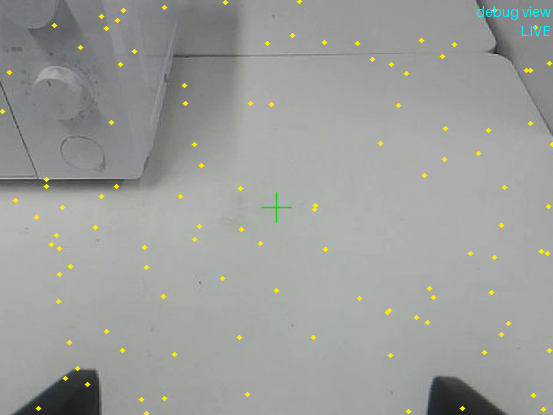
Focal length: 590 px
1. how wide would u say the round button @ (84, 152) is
approx. 3.4 cm
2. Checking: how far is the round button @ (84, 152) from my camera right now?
approx. 49.3 cm
